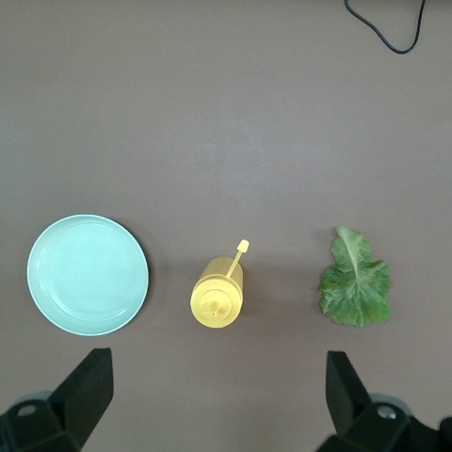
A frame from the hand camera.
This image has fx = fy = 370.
(1) Check whether the lettuce leaf sits less than 78 cm away from the jaw tips.
Solution: yes
(2) What is the remaining forward travel for the fingers to reach the yellow squeeze bottle? Measure in centimetres. Roughly is fine.
Solution: 26
(3) Determine whether the yellow squeeze bottle is positioned to the right of the gripper in the frame.
Solution: no
